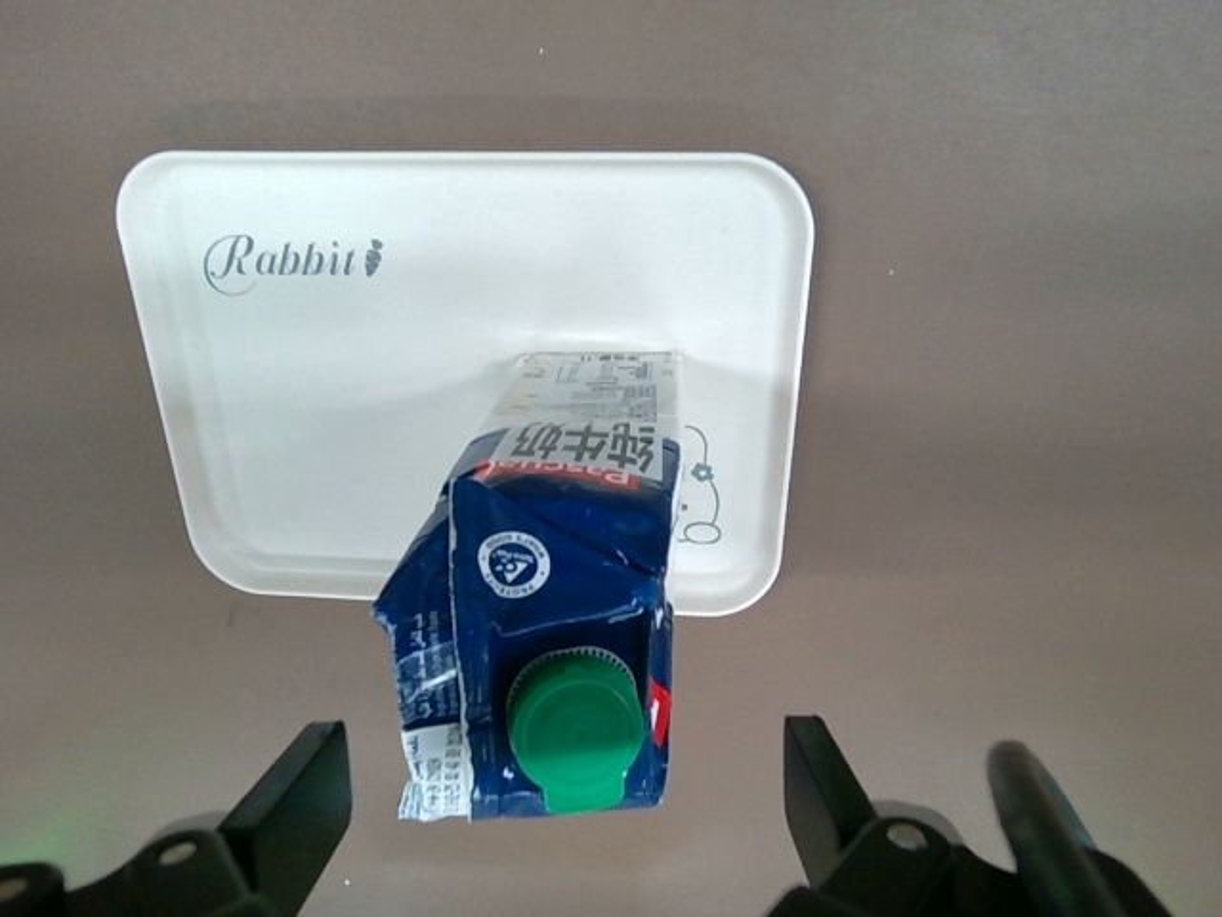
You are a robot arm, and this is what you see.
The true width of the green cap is 3.0 cm.
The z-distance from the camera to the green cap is 16.1 cm.
